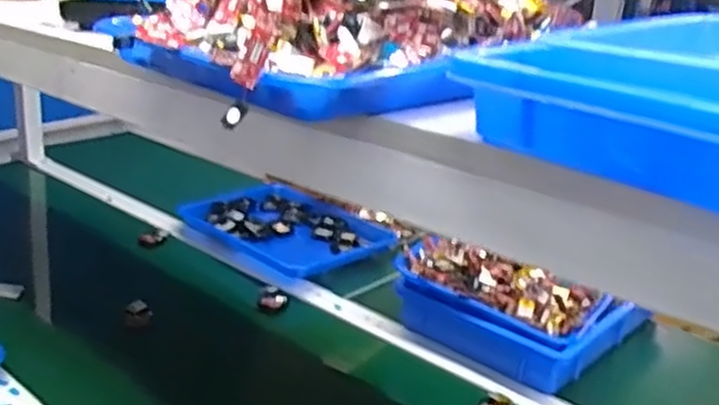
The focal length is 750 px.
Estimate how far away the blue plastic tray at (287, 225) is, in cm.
128.5
